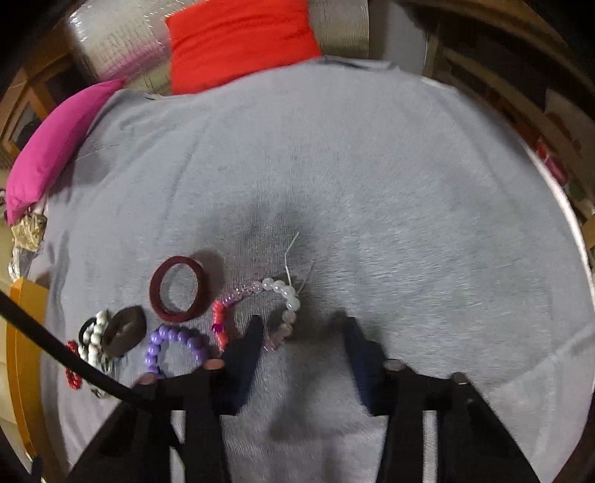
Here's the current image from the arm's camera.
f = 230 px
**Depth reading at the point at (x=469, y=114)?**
About 0.207 m

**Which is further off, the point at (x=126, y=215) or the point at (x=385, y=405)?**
The point at (x=126, y=215)

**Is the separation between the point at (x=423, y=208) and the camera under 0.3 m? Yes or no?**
Yes

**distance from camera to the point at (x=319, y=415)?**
About 0.111 m

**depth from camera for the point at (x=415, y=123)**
About 0.201 m

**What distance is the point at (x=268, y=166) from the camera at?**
About 0.193 m

